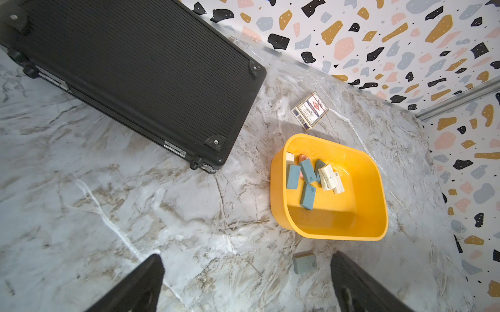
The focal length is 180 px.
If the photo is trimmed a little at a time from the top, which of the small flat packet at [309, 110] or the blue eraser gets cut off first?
The small flat packet.
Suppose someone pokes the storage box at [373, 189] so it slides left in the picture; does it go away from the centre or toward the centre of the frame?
Toward the centre.
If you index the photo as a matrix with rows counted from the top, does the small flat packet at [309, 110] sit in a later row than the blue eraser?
No.
